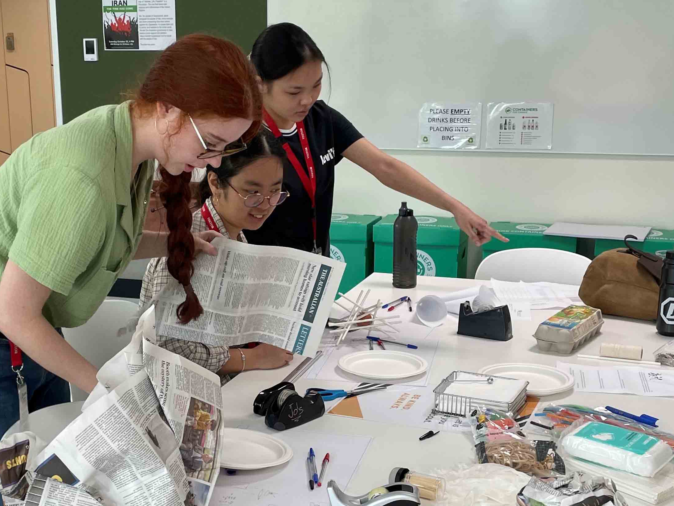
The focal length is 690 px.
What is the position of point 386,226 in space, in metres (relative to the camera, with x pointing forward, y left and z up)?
(3.72, -0.26, 0.14)

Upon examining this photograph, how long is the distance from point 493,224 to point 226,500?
311 centimetres

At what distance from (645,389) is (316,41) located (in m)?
3.10

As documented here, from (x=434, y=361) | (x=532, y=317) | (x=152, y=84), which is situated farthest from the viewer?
(x=532, y=317)

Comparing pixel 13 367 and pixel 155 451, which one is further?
pixel 13 367

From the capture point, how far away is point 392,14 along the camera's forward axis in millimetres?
3929

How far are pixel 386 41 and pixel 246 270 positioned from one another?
2.78 metres

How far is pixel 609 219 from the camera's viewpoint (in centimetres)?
387

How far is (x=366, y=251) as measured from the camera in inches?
150

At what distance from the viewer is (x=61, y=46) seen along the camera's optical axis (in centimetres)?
444

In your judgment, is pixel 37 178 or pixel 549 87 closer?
pixel 37 178

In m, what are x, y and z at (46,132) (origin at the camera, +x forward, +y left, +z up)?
(1.13, 0.48, 0.20)

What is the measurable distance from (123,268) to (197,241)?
0.26 meters

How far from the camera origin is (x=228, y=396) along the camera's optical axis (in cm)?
147

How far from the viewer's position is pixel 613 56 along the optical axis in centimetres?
370

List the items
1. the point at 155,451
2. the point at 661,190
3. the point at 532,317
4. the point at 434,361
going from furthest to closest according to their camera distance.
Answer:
the point at 661,190 → the point at 532,317 → the point at 434,361 → the point at 155,451

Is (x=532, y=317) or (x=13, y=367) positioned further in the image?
(x=532, y=317)

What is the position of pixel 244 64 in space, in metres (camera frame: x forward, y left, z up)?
(1.18, 0.16, 0.32)

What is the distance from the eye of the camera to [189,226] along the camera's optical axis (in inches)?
58.8

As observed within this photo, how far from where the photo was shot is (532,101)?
3.83m

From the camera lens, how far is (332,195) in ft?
9.15

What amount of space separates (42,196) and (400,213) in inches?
59.3

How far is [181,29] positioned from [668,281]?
3354 millimetres
